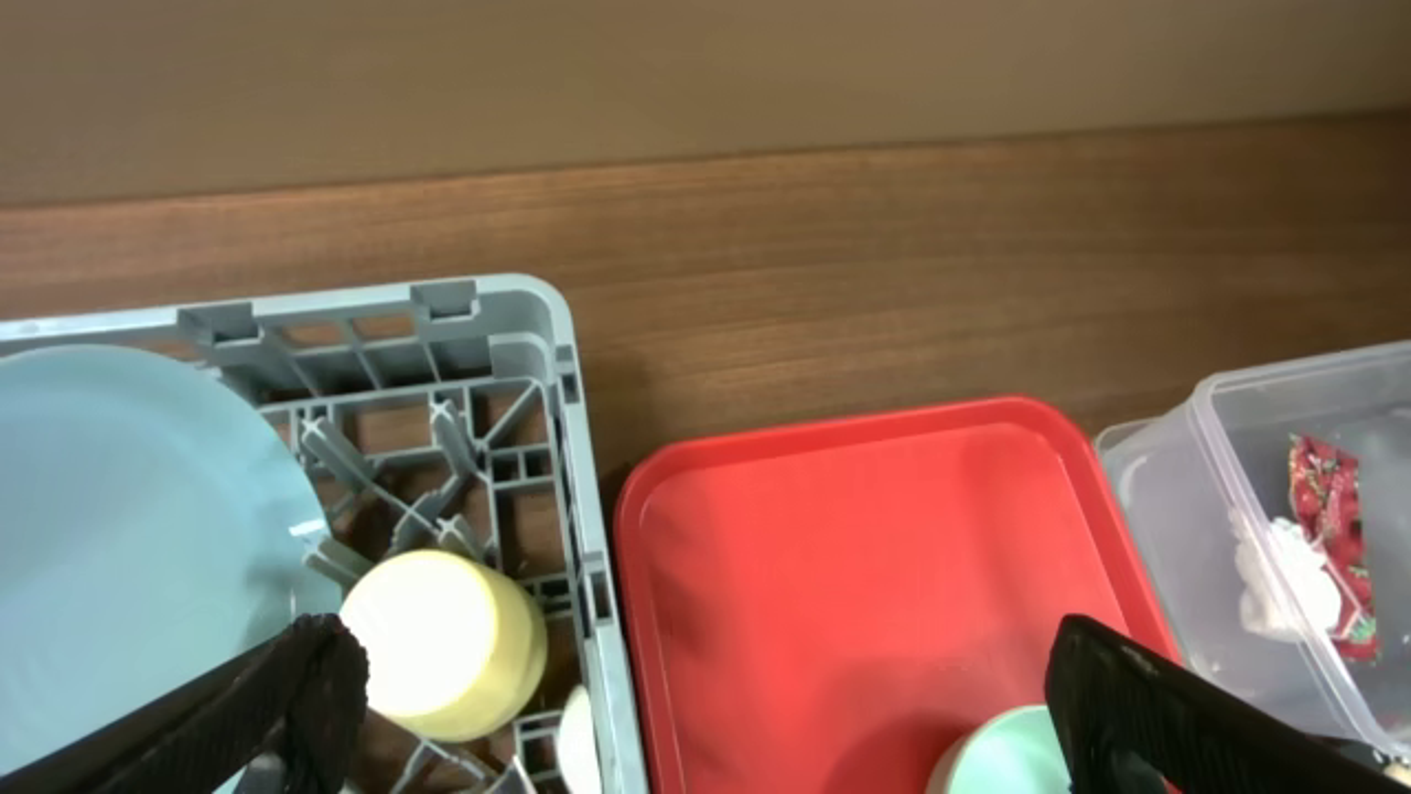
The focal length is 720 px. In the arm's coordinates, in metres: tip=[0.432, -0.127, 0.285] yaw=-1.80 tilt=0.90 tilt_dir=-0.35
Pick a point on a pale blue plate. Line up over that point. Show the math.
Pale blue plate: at (111, 550)
Going straight down, the gripper lands at: (630, 703)
Error right in the image ~ -0.193 m
Error up in the image ~ 0.048 m
Image right, in the arm's axes = (cos(yaw), sin(yaw)) = (cos(-1.80), sin(-1.80)) = (-0.227, -0.974)
Image up, in the arm's axes = (-sin(yaw), cos(yaw)) = (0.974, -0.227)
Move = error right * image right + error up * image up = -0.193 * (-0.227, -0.974) + 0.048 * (0.974, -0.227) = (0.091, 0.177) m
Goal = tip + move = (0.432, -0.127) + (0.091, 0.177) = (0.523, 0.050) m
Length of the move = sqrt(0.091**2 + 0.177**2) = 0.199 m
Already lined up (within 0.02 m)? 0.199 >= 0.02, so no
